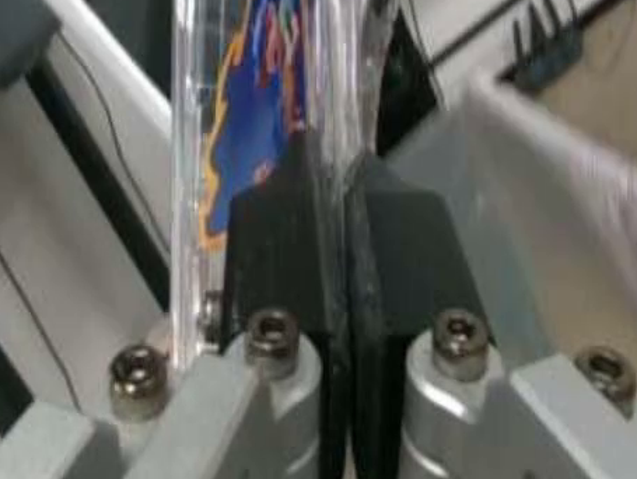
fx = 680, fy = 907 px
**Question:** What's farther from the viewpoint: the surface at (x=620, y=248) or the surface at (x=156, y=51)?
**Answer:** the surface at (x=156, y=51)

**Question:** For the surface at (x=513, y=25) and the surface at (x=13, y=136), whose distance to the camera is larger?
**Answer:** the surface at (x=513, y=25)

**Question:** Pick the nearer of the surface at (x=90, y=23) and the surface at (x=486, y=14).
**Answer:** the surface at (x=90, y=23)

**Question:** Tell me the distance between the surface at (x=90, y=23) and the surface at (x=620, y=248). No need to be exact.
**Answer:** about 70 cm

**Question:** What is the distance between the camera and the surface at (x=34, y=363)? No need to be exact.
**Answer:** about 101 cm

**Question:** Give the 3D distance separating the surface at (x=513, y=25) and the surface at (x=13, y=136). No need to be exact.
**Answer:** about 206 cm

